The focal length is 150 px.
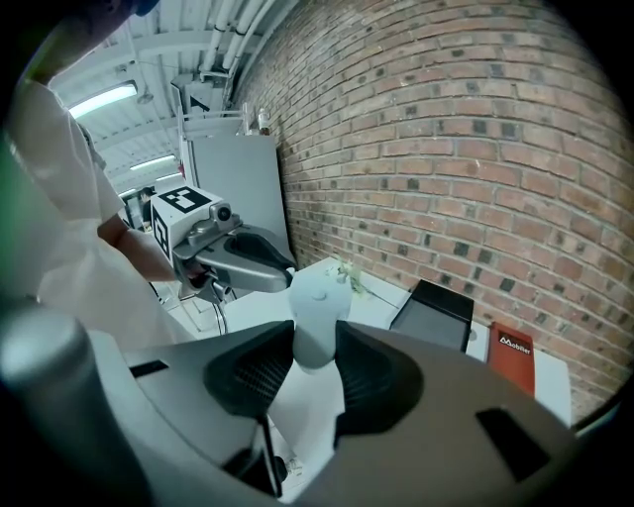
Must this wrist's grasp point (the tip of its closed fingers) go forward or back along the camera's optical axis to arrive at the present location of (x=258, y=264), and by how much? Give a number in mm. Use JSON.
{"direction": "forward", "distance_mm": 35}

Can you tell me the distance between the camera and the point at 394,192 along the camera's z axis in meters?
0.475

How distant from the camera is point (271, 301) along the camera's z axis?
570 mm

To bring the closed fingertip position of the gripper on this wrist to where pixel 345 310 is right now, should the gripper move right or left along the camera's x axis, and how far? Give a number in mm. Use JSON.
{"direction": "right", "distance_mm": 28}

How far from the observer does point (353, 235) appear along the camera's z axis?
69.2 cm

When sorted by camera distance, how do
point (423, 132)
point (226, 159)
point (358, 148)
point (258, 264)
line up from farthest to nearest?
point (226, 159) → point (358, 148) → point (423, 132) → point (258, 264)

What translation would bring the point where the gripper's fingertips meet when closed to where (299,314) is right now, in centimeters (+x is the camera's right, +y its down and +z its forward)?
(-0.8, -0.3, 0.2)

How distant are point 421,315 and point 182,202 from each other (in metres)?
0.577

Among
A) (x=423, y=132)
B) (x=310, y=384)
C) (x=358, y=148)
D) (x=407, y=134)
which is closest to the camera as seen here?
(x=310, y=384)

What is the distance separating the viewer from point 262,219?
0.927 metres

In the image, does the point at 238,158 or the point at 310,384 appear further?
the point at 238,158

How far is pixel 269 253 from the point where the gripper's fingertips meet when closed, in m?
0.093

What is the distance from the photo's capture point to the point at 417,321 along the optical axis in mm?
351

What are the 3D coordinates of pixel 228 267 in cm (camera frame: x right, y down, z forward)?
(-8.9, 1.8, 13.4)

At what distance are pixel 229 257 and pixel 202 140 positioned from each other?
87.8 cm

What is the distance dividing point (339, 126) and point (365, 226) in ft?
1.478

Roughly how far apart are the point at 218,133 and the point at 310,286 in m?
1.756

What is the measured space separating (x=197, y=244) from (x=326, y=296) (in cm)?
15.0

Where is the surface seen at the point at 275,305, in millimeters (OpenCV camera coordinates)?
(-166, 216, 548)

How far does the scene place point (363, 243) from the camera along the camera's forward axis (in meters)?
0.659

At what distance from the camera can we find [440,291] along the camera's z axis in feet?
1.351

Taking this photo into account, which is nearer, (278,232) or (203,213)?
(203,213)

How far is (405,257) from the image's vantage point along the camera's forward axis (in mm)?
518

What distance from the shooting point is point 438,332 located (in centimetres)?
30.4

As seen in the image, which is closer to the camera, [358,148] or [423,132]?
[423,132]

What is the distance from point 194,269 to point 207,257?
0.044m

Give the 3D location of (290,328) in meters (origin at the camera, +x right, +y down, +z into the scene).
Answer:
(-0.019, 0.054, 0.096)
